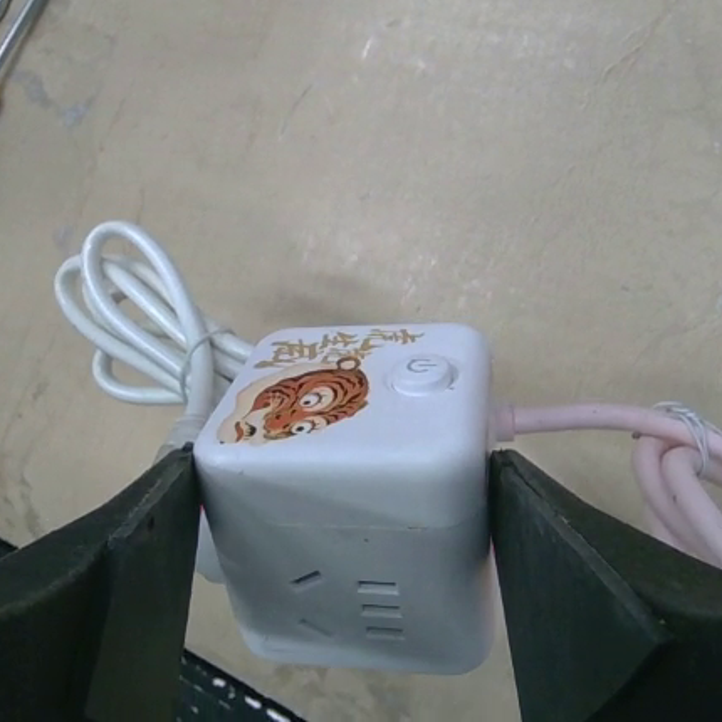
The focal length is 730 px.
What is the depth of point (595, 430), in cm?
27.9
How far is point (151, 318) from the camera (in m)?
0.26
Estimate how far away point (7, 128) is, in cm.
43.1
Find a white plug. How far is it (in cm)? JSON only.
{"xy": [341, 444], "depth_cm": 13.2}
